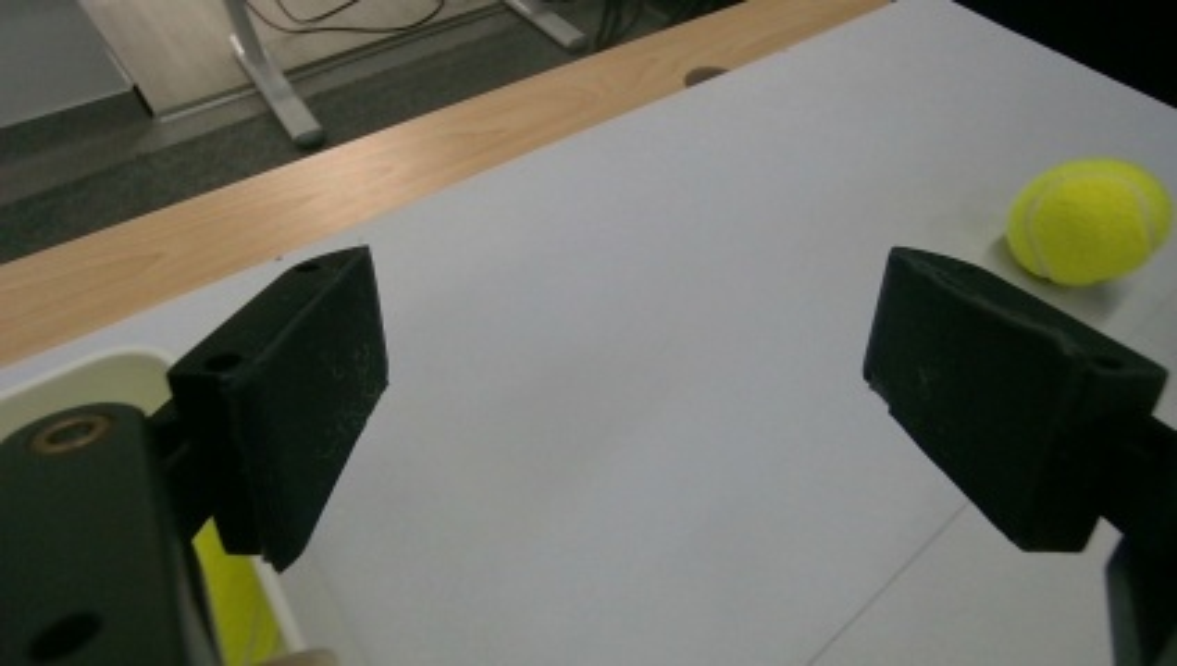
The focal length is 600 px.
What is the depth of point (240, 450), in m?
0.067
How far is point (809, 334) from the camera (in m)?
0.308
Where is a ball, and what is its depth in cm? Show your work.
Location: (1089, 217)
Endpoints: (1088, 159), (1088, 284)
Span in pixels = 284 - 159 = 125 px
True span ≈ 6.4 cm
Distance from the camera = focal length × true span / span in pixels = 600 × 6.4 / 125 = 30.7 cm
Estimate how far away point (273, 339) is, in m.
0.072
